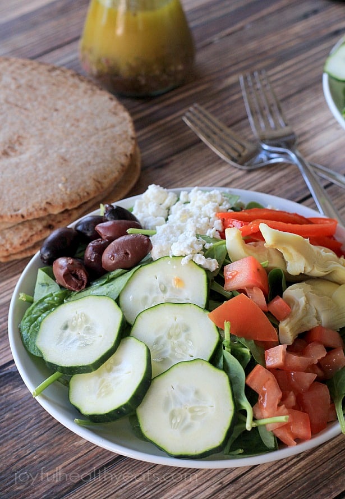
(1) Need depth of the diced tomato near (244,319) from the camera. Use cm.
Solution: Approximately 42.8 cm
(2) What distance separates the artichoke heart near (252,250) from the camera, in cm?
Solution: Approximately 46.2 cm
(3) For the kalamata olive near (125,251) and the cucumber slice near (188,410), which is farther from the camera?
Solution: The kalamata olive
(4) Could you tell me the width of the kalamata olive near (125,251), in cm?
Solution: Approximately 1.8 cm
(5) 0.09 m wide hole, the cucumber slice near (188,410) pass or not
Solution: Yes
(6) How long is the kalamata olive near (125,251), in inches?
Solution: Approximately 1.2 in
